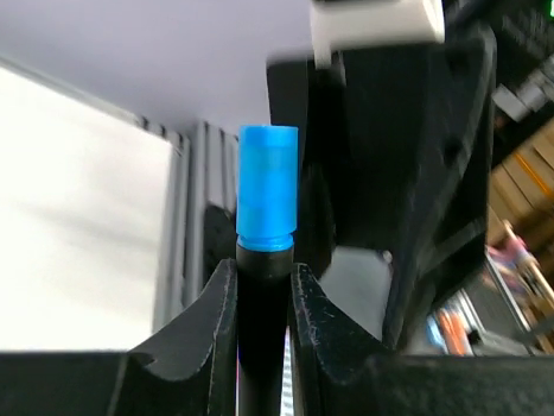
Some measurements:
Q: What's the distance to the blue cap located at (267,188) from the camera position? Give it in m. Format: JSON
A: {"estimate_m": 0.128}
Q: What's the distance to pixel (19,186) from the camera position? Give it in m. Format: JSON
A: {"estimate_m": 0.474}
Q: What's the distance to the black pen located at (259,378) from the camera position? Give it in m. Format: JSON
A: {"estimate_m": 0.139}
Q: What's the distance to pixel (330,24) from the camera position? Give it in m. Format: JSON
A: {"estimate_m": 0.201}
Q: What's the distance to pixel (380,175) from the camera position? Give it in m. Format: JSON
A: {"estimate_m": 0.213}
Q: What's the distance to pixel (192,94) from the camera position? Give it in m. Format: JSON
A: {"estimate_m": 0.746}
